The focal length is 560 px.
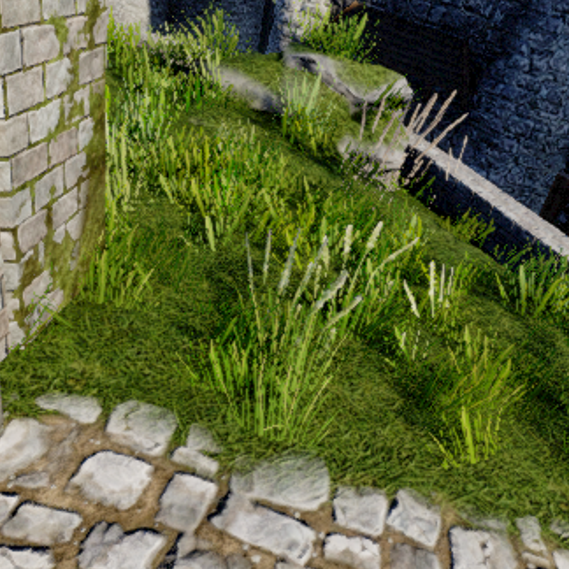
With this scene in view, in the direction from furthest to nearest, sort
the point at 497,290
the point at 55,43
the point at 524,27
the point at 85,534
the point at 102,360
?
the point at 524,27, the point at 497,290, the point at 102,360, the point at 55,43, the point at 85,534

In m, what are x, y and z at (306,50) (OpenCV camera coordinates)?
(0.33, -3.28, 7.67)

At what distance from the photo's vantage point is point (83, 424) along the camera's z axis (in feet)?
9.99

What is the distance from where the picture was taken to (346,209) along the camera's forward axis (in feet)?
17.8

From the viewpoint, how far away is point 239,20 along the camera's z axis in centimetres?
2840

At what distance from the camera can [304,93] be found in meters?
6.85

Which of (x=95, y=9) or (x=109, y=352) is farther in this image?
(x=109, y=352)

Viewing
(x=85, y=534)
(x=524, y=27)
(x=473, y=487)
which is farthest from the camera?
(x=524, y=27)

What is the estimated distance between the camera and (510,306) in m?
4.70

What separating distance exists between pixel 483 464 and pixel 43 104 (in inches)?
119

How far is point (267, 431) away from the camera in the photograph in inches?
125

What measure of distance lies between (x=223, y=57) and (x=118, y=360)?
18.7 ft

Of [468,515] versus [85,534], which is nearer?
[85,534]

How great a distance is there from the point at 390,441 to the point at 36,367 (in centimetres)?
199

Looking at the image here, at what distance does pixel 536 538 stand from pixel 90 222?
316 cm

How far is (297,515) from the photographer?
2.79 m

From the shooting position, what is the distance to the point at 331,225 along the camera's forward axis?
4964 mm

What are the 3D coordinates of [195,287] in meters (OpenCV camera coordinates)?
(-0.61, 0.00, 4.15)

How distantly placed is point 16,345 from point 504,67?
15.4 meters

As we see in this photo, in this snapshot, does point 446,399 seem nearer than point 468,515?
No

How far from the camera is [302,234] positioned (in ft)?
15.5

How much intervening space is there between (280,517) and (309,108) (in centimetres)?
531

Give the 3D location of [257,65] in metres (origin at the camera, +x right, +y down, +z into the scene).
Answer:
(-0.34, -3.05, 7.73)
